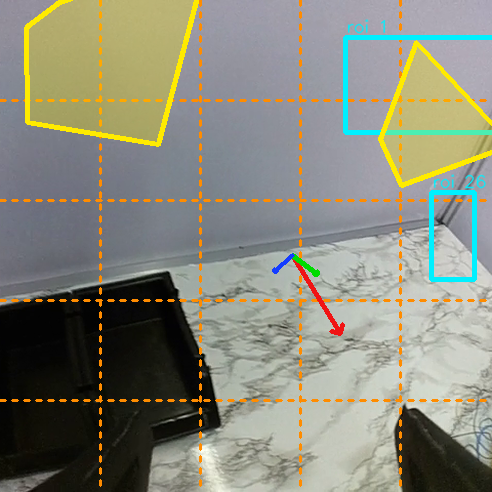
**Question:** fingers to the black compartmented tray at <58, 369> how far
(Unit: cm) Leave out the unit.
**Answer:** 37.1

